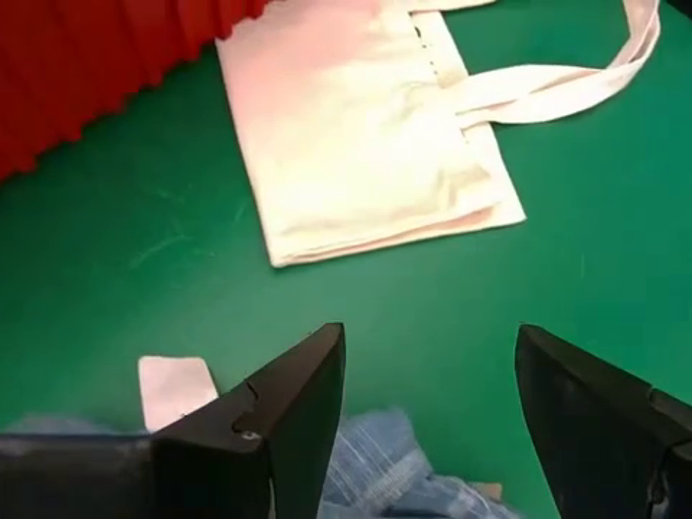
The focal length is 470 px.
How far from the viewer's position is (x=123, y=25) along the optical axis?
27.2 cm

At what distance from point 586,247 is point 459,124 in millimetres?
128

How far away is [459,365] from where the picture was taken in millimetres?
284

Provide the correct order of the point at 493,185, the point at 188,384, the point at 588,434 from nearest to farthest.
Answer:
the point at 588,434 < the point at 188,384 < the point at 493,185

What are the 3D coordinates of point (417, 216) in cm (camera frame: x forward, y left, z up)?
(30.9, -4.8, 2.8)

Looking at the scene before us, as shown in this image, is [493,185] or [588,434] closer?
[588,434]

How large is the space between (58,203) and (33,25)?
0.103 meters

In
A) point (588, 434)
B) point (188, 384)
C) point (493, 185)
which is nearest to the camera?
point (588, 434)

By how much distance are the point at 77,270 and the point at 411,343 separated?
20.2 cm

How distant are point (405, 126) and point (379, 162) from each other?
38mm

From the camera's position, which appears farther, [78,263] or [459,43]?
[459,43]

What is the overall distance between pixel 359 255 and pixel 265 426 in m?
0.244

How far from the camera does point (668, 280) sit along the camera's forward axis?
32.1cm

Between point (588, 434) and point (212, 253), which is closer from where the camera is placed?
point (588, 434)

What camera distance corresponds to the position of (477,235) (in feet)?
1.043

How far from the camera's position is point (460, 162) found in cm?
32.6

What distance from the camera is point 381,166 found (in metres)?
0.322

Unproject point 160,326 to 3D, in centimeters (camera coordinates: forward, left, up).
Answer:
(27.4, 10.6, -3.9)

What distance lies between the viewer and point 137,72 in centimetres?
30.9

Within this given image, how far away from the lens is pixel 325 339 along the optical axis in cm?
9.5

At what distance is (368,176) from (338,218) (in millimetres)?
39

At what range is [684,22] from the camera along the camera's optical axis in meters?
0.427

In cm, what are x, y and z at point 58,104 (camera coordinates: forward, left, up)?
(27.6, 16.4, 8.9)
